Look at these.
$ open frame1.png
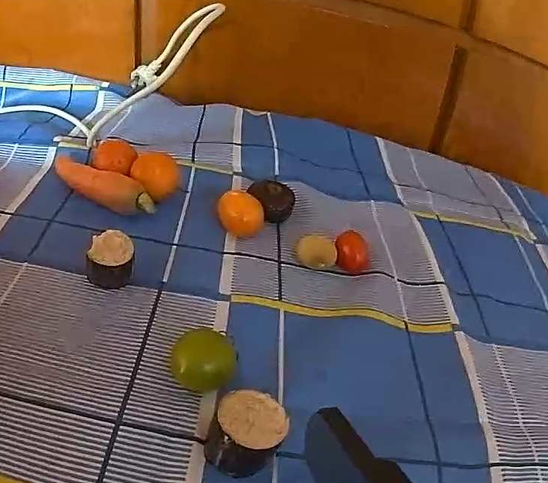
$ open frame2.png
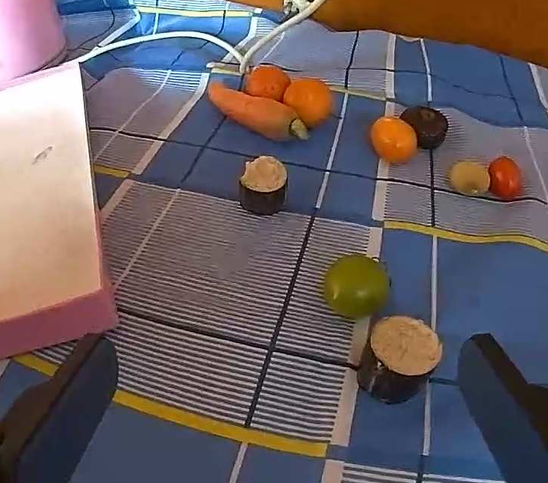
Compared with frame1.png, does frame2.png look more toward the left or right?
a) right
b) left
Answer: b
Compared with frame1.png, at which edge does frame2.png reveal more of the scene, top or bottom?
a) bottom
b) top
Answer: a
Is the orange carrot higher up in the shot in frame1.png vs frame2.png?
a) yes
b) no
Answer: b
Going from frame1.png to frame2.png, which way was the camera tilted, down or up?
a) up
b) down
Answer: b
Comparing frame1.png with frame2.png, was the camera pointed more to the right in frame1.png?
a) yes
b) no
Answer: a
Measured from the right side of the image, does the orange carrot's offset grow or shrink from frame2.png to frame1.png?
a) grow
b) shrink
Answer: a
